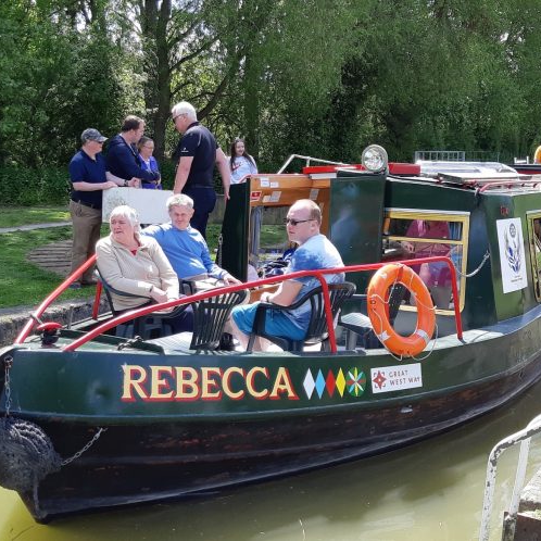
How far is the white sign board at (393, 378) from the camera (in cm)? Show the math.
Edges: (371, 381), (421, 375)
Actual span ~ 34.2 cm
Span in the image = sqrt((421 - 371)**2 + (381 - 375)**2) = 50 px
Focal length ~ 780 px
Depth = focal length * actual span / span in the image = 780 * 34.2 / 50 = 533.5 cm
